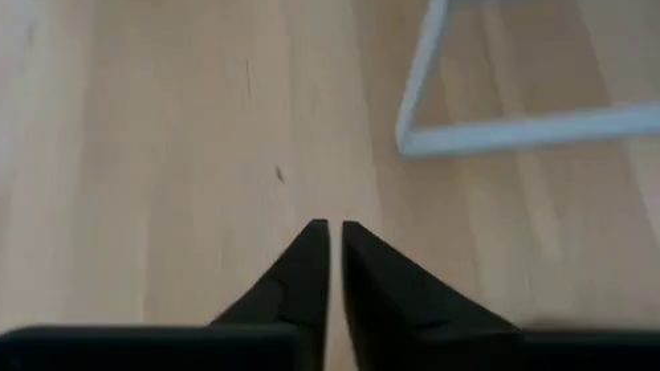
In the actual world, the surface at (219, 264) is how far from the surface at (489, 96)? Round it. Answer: I'd say 19 cm.
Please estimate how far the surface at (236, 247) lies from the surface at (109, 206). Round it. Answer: My estimate is 9 cm.
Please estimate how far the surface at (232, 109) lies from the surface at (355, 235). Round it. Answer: Close to 19 cm.
